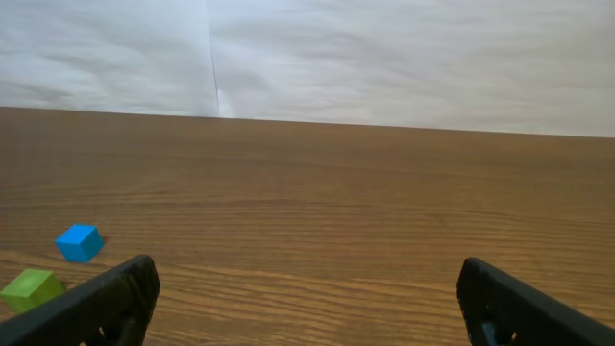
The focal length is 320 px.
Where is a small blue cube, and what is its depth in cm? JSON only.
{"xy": [80, 243], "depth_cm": 30.8}
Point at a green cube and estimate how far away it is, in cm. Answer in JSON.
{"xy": [35, 287], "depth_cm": 26.1}
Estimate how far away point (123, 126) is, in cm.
60.8
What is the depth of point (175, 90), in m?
0.629
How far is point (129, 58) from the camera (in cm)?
60.3
